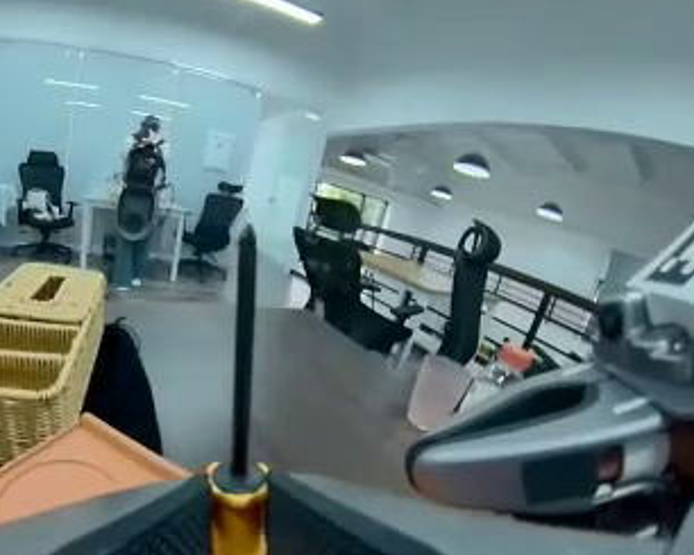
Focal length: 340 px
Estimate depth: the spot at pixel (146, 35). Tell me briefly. The spot at pixel (146, 35) has a depth from the camera of 2827 mm.
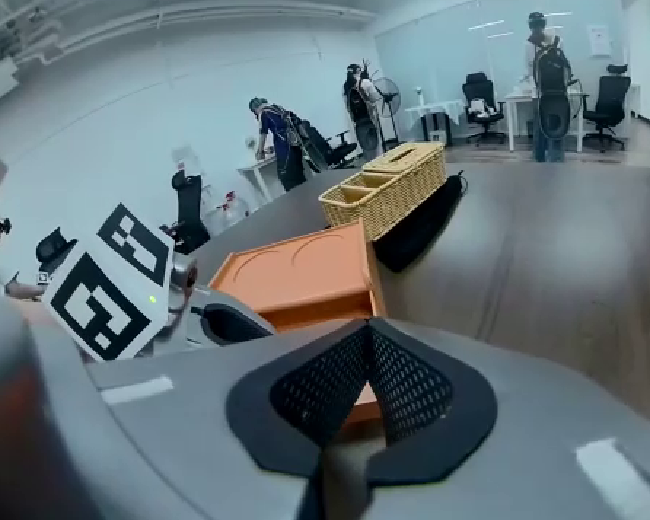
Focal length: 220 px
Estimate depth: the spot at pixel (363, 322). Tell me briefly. The spot at pixel (363, 322) has a depth from the camera of 108 mm.
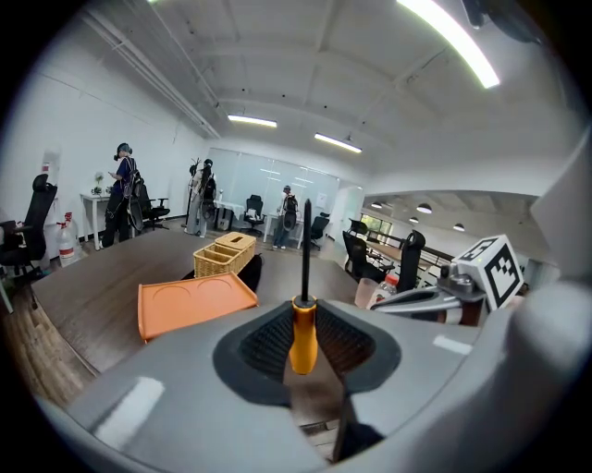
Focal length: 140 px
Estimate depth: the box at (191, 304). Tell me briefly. The box at (191, 304) has a depth from the camera of 224 mm.
